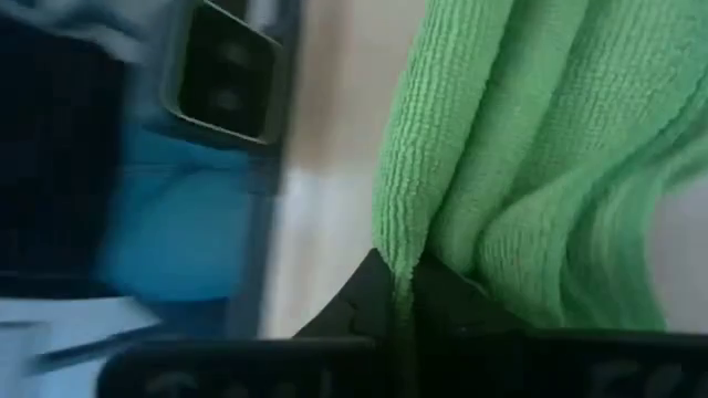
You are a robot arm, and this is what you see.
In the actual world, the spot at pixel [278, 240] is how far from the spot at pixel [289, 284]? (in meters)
0.018 m
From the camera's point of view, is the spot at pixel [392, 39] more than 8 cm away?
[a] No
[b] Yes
b
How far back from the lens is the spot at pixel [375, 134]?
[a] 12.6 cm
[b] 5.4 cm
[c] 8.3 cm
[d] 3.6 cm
a
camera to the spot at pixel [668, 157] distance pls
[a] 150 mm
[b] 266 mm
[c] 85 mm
c
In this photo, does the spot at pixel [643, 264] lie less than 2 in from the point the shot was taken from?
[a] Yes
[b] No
b
